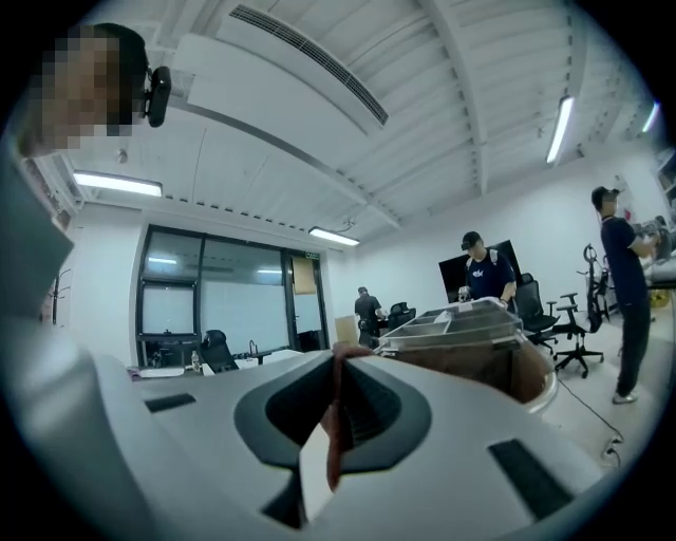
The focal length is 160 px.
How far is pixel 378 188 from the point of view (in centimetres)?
238.3

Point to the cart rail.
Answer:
(538, 393)

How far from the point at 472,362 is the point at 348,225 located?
2649 mm

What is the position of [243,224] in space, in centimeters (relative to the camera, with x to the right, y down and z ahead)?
(-166.2, -79.2, 252.1)

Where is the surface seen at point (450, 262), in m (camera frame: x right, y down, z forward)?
(1.871, -0.113, 2.324)

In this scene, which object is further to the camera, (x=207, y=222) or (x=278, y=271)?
(x=278, y=271)

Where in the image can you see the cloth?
(334, 414)

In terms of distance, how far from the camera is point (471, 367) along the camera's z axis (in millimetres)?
300

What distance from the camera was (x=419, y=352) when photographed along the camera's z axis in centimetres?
40.8

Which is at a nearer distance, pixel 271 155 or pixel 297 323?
pixel 271 155

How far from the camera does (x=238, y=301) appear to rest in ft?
8.369

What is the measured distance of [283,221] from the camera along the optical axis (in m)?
2.964

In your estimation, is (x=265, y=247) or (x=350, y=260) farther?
(x=350, y=260)

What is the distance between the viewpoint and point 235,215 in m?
2.426

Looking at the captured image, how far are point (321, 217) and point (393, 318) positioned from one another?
2229 millimetres

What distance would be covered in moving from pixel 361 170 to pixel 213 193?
2172mm

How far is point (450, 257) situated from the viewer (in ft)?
8.846

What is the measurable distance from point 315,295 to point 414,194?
2996mm

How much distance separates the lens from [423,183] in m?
2.308
